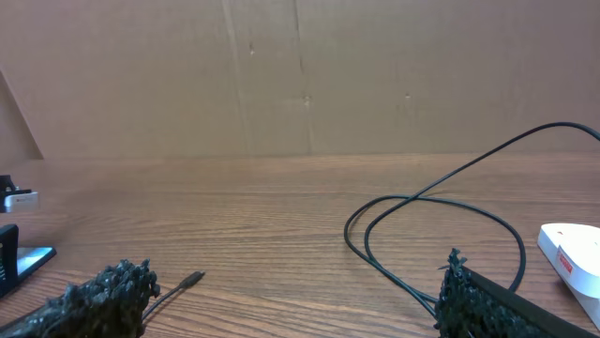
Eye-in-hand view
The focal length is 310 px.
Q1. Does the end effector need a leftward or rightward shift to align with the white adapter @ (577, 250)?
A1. Pretty sure it's right.

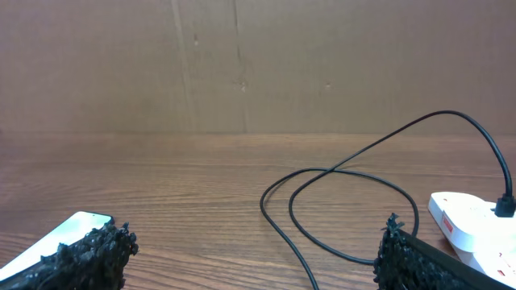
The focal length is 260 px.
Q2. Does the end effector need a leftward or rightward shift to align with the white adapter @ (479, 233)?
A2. Pretty sure it's right.

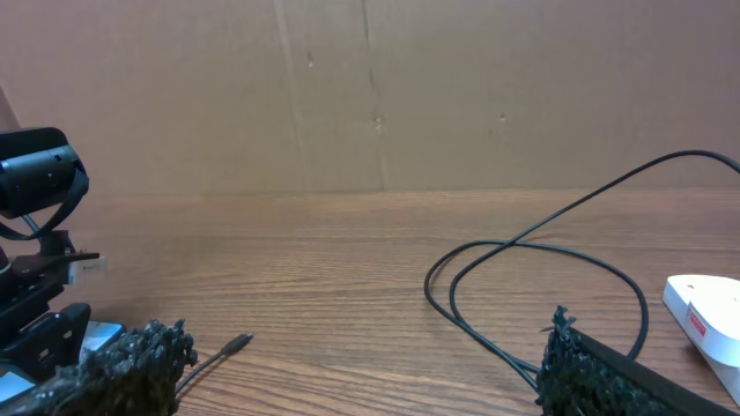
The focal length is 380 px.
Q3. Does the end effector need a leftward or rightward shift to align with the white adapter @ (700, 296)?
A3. Pretty sure it's right.

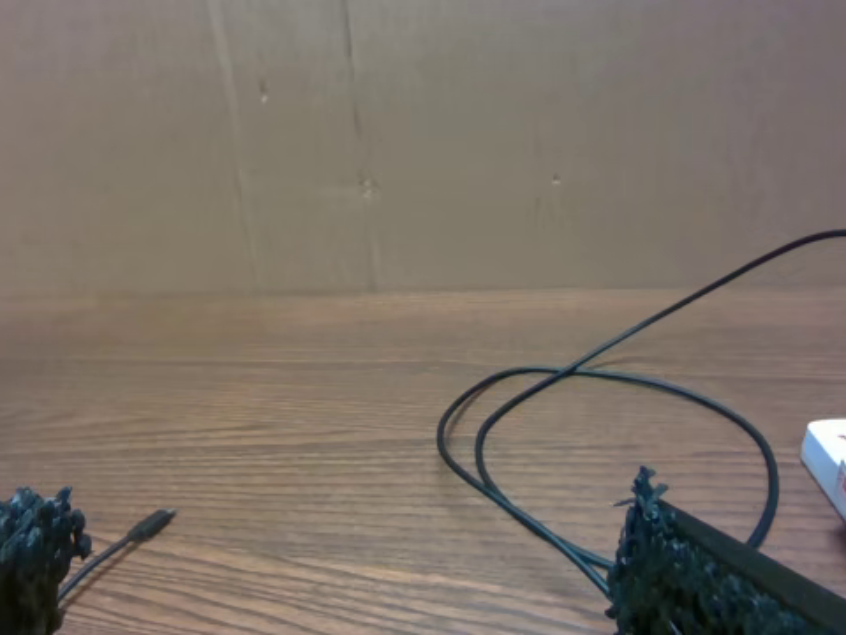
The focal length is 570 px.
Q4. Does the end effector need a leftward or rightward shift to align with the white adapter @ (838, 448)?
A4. Pretty sure it's right.

